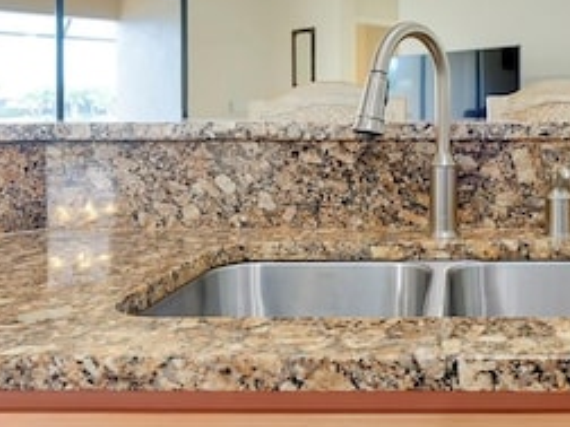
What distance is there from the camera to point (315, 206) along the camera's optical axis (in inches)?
46.9

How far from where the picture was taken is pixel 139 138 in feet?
4.13

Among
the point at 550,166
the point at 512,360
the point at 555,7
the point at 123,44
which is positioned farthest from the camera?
the point at 123,44

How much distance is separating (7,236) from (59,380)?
69 cm

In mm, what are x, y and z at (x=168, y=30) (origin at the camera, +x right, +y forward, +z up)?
(-1053, 6351, 1769)

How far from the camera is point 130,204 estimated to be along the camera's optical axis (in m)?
1.29

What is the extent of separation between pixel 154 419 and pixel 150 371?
0.16ft

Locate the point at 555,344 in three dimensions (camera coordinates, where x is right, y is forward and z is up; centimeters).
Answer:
(24, 55, -12)

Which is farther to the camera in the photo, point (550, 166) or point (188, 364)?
point (550, 166)

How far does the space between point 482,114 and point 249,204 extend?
326cm

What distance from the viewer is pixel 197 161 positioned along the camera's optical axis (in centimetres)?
125

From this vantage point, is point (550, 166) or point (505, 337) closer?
point (505, 337)

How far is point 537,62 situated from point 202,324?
12.0ft

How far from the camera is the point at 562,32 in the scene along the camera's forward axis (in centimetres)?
356

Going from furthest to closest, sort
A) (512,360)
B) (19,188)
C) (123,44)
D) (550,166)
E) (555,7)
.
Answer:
(123,44), (555,7), (19,188), (550,166), (512,360)

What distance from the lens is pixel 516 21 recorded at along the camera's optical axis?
387cm

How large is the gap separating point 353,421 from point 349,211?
61 cm

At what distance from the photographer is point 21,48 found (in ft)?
19.3

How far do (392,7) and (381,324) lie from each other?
611 centimetres

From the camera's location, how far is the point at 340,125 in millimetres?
1146

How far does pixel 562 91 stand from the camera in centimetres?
205

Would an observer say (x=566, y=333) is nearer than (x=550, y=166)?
Yes

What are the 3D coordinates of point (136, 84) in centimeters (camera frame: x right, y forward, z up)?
(-133, 648, 126)
